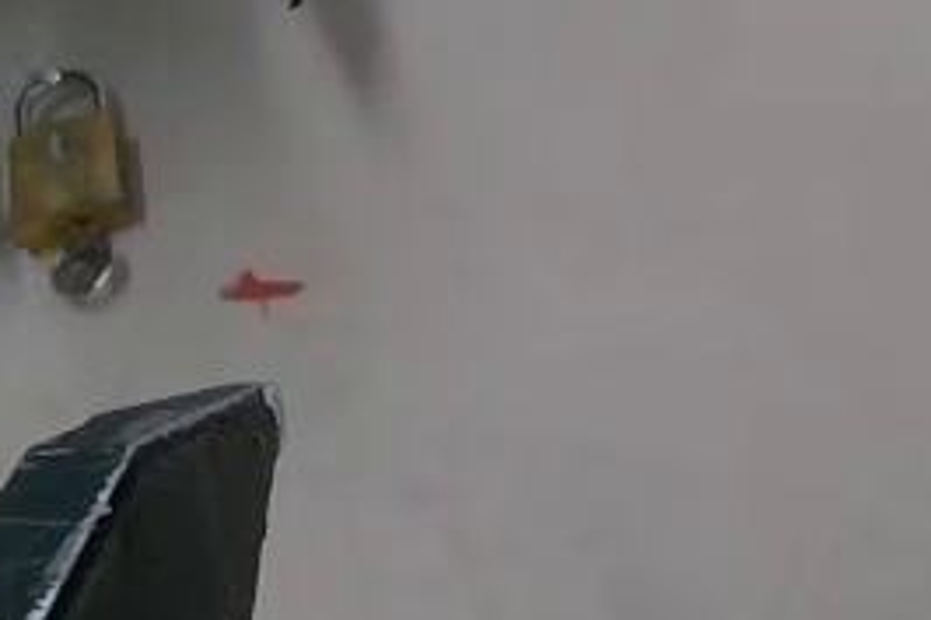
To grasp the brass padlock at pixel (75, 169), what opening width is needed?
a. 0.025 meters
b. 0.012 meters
a
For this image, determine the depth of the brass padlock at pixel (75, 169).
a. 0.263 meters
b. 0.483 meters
a
